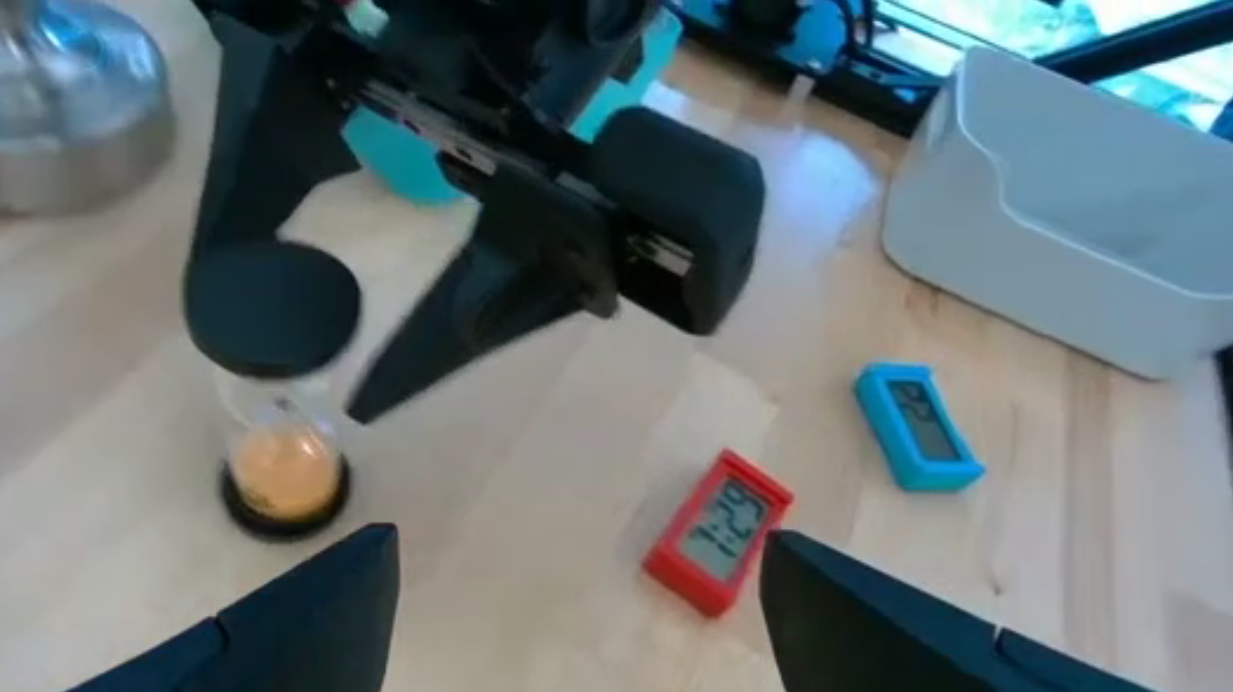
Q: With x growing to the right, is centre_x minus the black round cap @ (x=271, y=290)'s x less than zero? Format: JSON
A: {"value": "no"}
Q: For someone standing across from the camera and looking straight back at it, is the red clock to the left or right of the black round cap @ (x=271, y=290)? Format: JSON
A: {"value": "left"}
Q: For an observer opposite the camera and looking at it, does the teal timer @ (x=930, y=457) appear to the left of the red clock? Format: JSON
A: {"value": "yes"}
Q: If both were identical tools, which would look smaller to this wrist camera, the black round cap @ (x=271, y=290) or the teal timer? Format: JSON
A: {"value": "the teal timer"}
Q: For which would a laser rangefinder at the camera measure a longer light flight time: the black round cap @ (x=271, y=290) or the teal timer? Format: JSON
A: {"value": "the teal timer"}
